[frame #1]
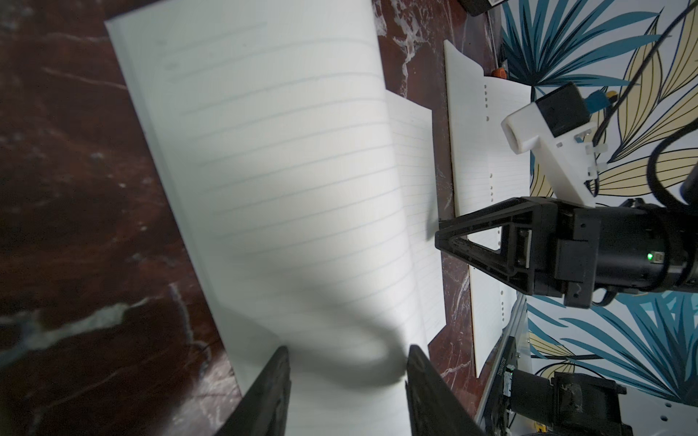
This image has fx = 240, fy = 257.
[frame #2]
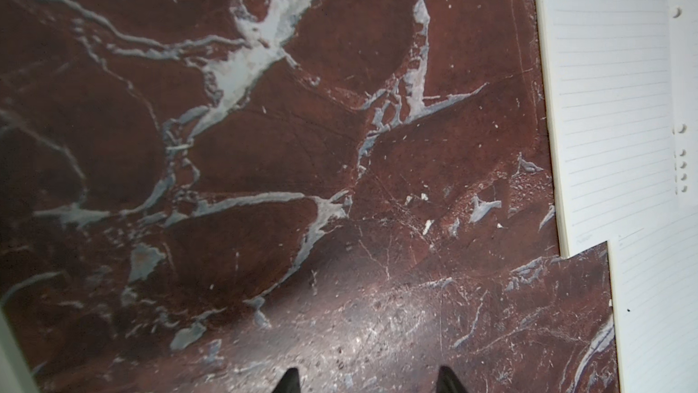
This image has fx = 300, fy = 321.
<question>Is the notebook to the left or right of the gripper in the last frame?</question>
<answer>Right.</answer>
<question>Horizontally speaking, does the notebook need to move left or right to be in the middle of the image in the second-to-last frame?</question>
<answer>Left.</answer>
